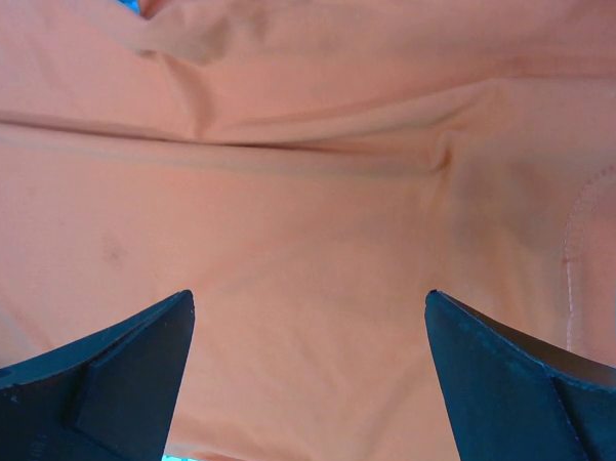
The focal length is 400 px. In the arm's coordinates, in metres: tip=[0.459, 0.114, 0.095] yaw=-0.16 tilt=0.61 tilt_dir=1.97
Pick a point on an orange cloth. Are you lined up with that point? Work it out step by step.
Orange cloth: pixel (305, 163)
Spot straight below the gripper: (362, 234)
Offset right in the picture ≈ -0.031 m
Offset up in the picture ≈ 0.037 m
Picture right, in the arm's axes = (cos(yaw), sin(yaw)) = (cos(-0.16), sin(-0.16)) = (0.987, -0.159)
Picture up, in the arm's axes = (-sin(yaw), cos(yaw)) = (0.159, 0.987)
Move = offset right * picture right + offset up * picture up = -0.031 * (0.987, -0.159) + 0.037 * (0.159, 0.987) = (-0.025, 0.041) m
Goal = tip + move = (0.459, 0.114) + (-0.025, 0.041) = (0.434, 0.155) m
Length of the move = sqrt((-0.025)^2 + 0.041^2) = 0.048 m
Lined up (within 0.02 m)? 0.048 >= 0.02, so no
